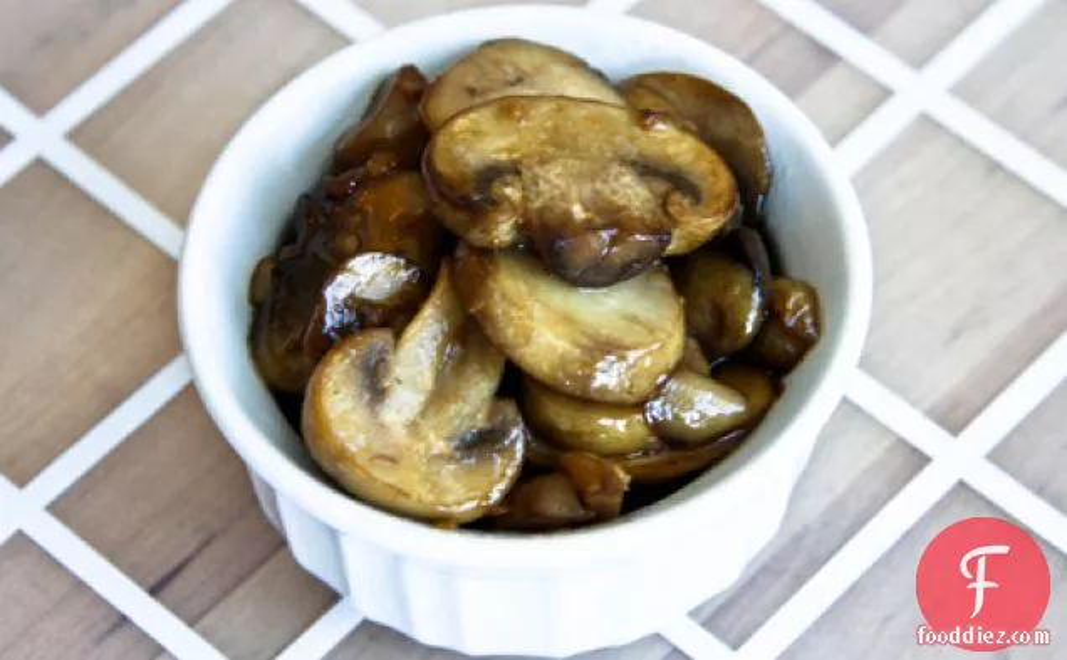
Q1. open gripper how much for the pile of mushrooms? Tell me briefly.
A1. The pile of mushrooms: about 65 millimetres.

Q2. Determine the length of the browned mushroom cap @ (577,185). Tell me briefly.
A2. 39 millimetres end to end.

Q3. distance from camera to the pile of mushrooms? Tell me briefly.
A3. The camera is 289 millimetres from the pile of mushrooms.

